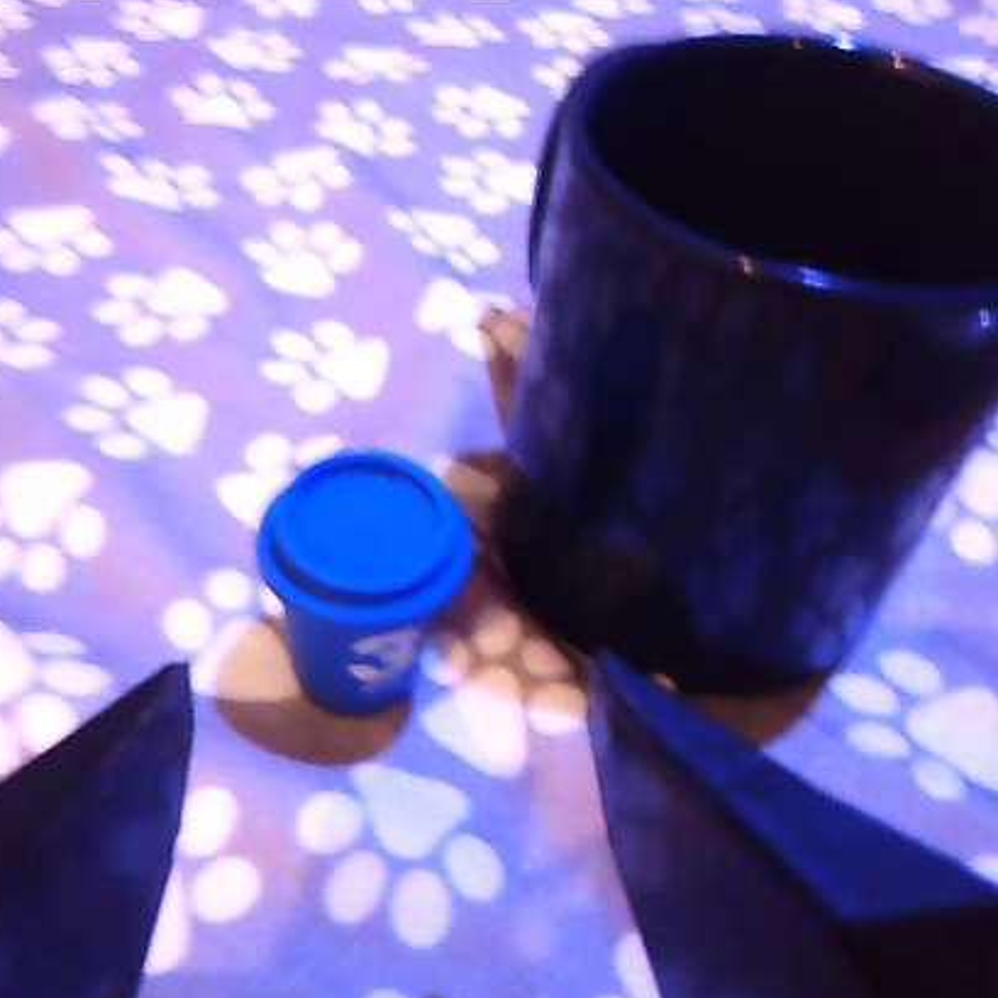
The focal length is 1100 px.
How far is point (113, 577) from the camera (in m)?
0.223
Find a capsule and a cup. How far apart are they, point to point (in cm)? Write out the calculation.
Capsule: pixel (364, 577), depth: about 17.3 cm
Cup: pixel (786, 367), depth: about 15.7 cm
Difference in the image plane: about 6.7 cm
Depth difference = 17.3 - 15.7 = 1.6 cm
Straight-line distance = sqrt(difference in the image plane^2 + depth difference^2) = sqrt(6.7^2 + 1.6^2) = 6.9 cm
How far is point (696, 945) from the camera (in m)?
0.095
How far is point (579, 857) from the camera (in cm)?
18.6
